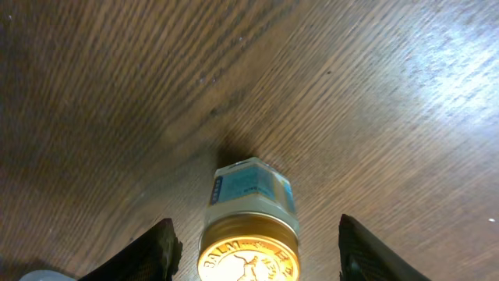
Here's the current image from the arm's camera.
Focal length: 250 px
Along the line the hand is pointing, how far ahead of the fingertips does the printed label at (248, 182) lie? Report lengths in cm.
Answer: 2.2 cm
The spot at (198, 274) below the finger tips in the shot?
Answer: yes
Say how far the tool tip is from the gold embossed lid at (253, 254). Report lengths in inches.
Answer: 0.3 in
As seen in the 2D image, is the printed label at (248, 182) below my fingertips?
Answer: no
